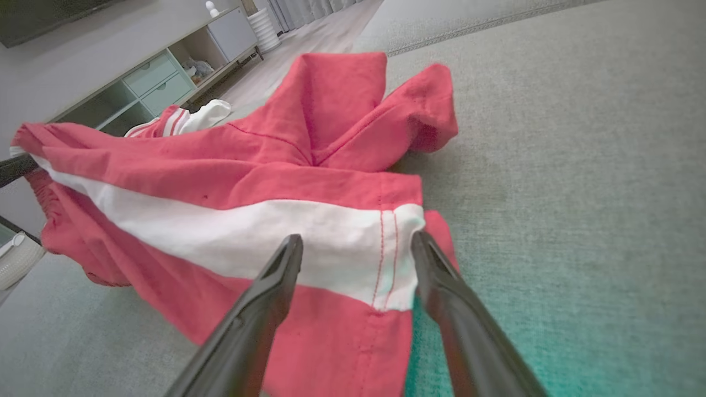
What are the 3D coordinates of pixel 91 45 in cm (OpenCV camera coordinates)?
(-180.9, -121.1, 176.8)

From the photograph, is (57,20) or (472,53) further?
(57,20)

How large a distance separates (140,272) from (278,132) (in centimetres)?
11.3

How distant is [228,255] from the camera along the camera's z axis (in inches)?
4.69

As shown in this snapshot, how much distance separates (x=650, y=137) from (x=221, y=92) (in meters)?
2.98

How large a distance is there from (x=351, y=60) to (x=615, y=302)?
0.16 meters

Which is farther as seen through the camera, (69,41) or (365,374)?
(69,41)

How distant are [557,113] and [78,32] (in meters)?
2.77

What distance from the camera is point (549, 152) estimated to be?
131 millimetres

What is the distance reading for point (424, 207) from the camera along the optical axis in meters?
0.14

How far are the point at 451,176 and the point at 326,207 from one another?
73 millimetres

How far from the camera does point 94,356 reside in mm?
186

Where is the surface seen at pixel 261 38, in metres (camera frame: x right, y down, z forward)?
(-0.988, -1.967, 2.890)

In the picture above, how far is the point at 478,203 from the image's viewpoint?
0.13 meters

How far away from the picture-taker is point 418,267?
94mm

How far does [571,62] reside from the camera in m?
0.17

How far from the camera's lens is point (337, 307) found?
0.11 meters

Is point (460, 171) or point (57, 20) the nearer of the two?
point (460, 171)

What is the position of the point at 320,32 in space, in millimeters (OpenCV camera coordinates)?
(-331, -1877, 2676)

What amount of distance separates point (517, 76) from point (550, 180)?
4.03 inches

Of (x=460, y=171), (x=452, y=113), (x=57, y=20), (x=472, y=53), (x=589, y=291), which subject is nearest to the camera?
(x=589, y=291)

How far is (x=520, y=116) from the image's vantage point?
0.15 metres

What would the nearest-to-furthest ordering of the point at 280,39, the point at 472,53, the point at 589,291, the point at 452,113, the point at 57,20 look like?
the point at 589,291
the point at 452,113
the point at 472,53
the point at 57,20
the point at 280,39
